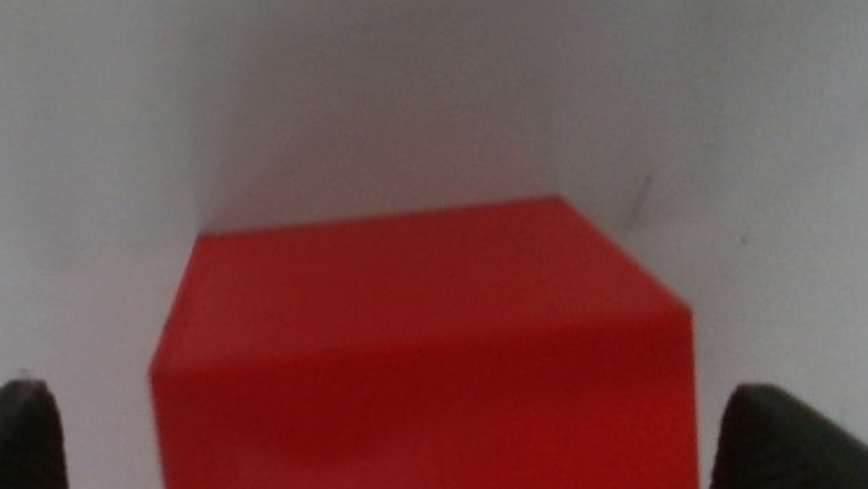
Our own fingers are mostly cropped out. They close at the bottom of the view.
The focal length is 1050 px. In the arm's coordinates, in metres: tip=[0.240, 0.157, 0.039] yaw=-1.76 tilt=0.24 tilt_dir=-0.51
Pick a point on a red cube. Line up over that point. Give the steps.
Red cube: pixel (426, 403)
Where the gripper would land: (377, 482)
Error right in the picture ≈ 0.002 m
Error up in the picture ≈ 0.014 m
Picture right, in the arm's axes = (cos(yaw), sin(yaw)) = (cos(-1.76), sin(-1.76)) = (-0.188, -0.982)
Picture up, in the arm's axes = (-sin(yaw), cos(yaw)) = (0.982, -0.188)
Move = error right * picture right + error up * picture up = 0.002 * (-0.188, -0.982) + 0.014 * (0.982, -0.188) = (0.013, -0.005) m
Goal = tip + move = (0.240, 0.157) + (0.013, -0.005) = (0.253, 0.152) m
Distance to move = sqrt(0.013^2 + (-0.005)^2) = 0.014 m
Lined up to begin with (within 0.02 m)? 0.014 < 0.02, so yes
